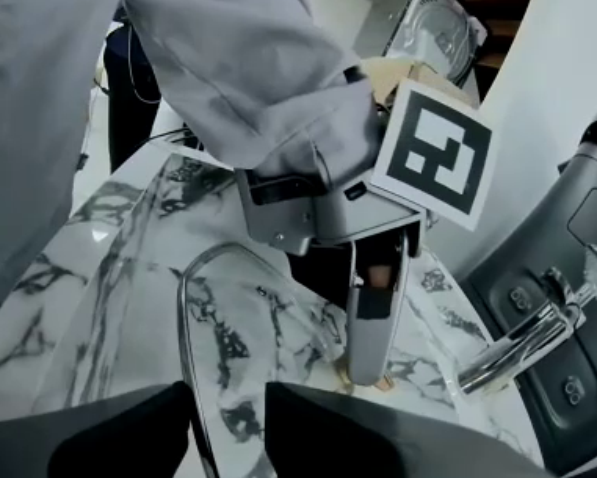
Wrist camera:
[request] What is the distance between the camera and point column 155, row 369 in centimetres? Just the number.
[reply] 18.4
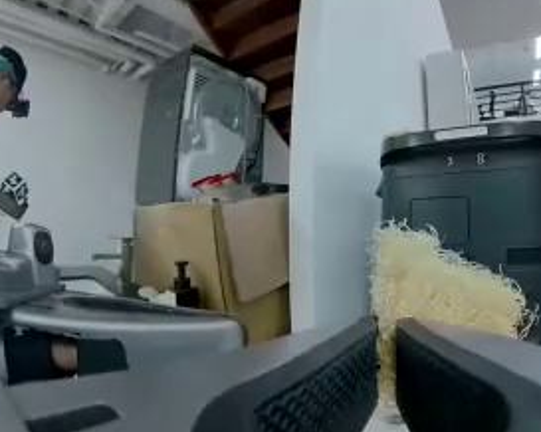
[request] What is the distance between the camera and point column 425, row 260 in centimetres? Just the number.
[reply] 10.7
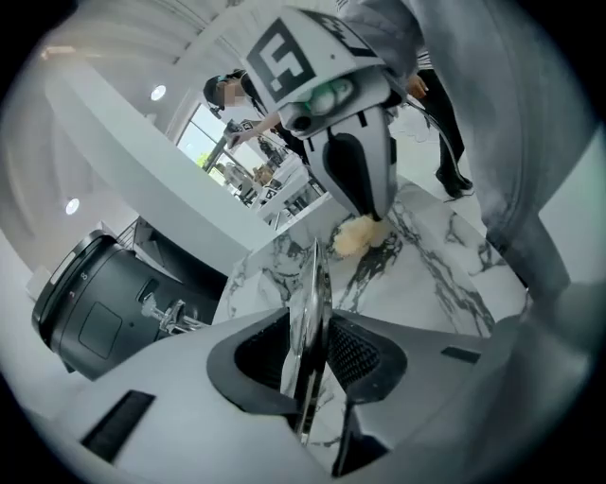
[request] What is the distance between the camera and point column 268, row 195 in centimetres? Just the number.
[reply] 73.9
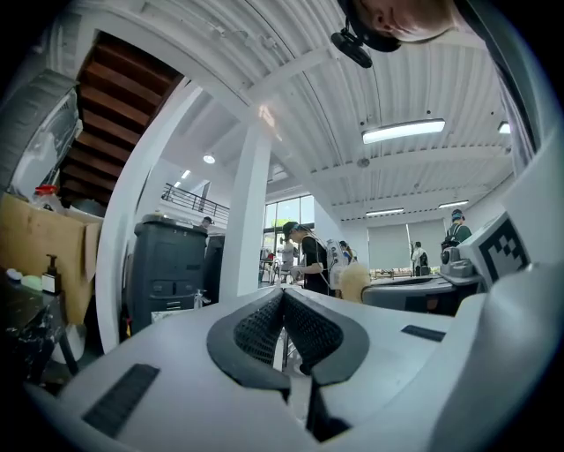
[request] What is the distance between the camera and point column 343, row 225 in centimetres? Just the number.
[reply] 511.0
